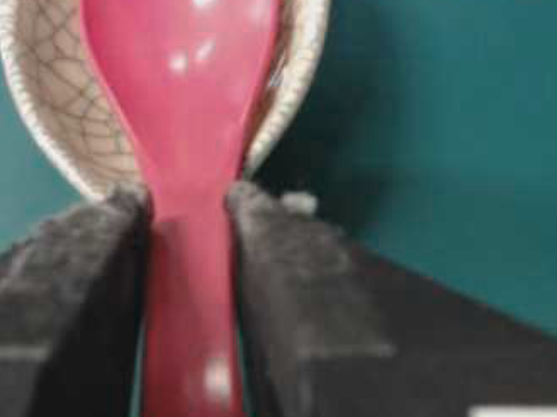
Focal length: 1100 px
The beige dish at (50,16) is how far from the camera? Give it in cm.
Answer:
roughly 21 cm
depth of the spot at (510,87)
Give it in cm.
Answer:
roughly 22 cm
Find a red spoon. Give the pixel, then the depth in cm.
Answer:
(184,50), 20 cm
